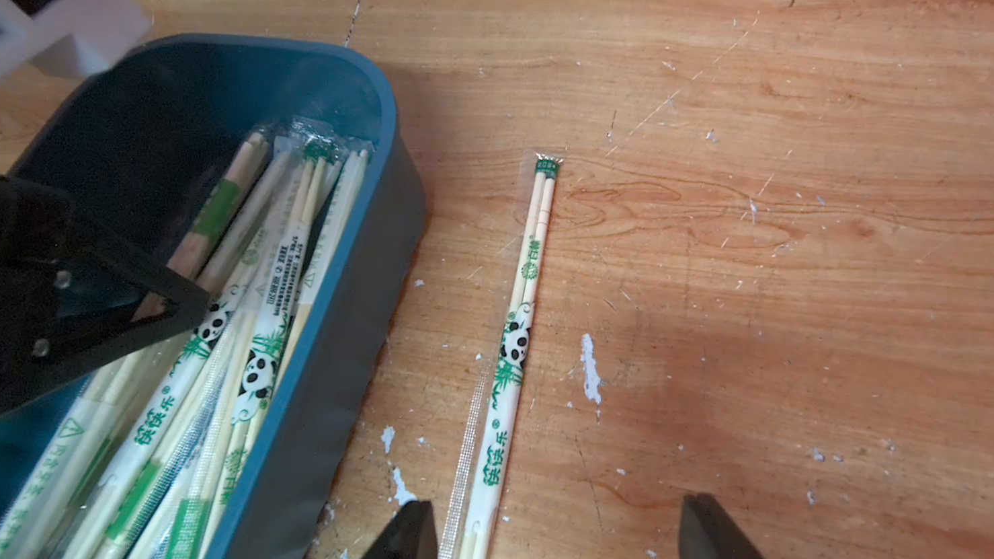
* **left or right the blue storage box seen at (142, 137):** Left
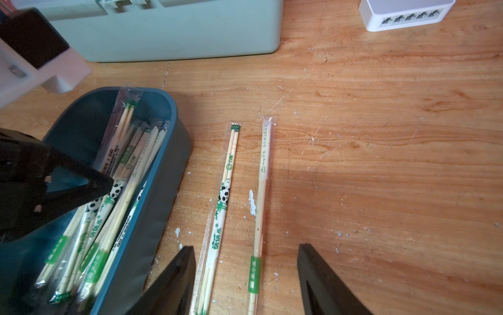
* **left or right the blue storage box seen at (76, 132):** Left
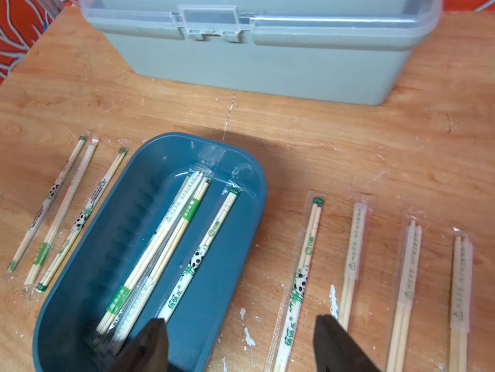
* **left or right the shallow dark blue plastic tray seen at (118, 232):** Left
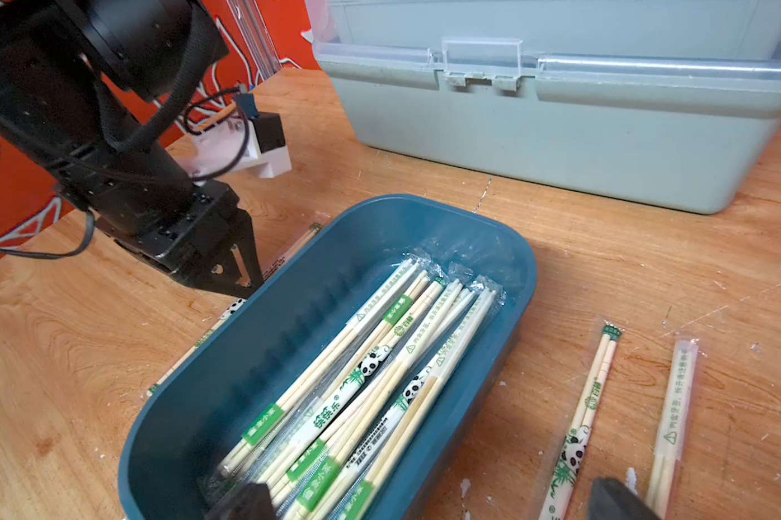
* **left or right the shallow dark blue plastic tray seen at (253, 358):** Left
